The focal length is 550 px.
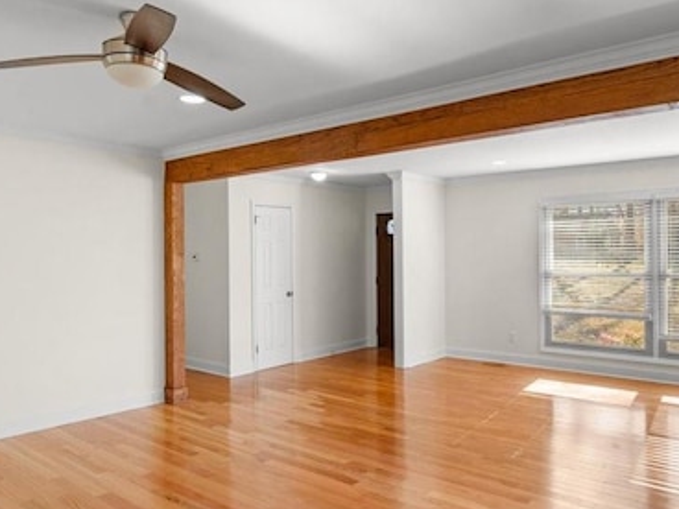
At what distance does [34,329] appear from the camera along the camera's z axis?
4569 mm

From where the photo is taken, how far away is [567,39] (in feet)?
8.75

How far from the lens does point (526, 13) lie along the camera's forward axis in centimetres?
239

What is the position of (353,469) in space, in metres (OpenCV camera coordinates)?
(0.10, 1.41, 3.55)

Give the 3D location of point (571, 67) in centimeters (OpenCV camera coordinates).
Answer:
(124, -100, 294)

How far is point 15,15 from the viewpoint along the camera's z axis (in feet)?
7.99

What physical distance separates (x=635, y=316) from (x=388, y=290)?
3335 millimetres

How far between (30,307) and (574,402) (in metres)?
4.82

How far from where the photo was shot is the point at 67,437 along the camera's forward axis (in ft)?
14.2

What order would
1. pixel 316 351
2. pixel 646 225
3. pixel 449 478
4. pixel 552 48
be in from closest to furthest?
pixel 552 48 < pixel 449 478 < pixel 646 225 < pixel 316 351

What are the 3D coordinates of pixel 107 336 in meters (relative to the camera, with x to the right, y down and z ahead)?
(-2.09, 0.75, 5.04)

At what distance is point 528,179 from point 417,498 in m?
4.70

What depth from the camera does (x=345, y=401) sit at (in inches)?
207

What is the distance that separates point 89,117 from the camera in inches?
163

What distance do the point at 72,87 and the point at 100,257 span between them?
196 centimetres

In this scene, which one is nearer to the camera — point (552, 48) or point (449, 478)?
point (552, 48)

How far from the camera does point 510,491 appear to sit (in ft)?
10.4

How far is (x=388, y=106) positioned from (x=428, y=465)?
242cm

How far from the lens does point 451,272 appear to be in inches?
292

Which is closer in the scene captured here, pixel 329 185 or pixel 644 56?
pixel 644 56

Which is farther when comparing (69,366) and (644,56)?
(69,366)

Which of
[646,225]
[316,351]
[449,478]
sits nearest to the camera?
[449,478]

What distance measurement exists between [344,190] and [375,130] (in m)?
4.14
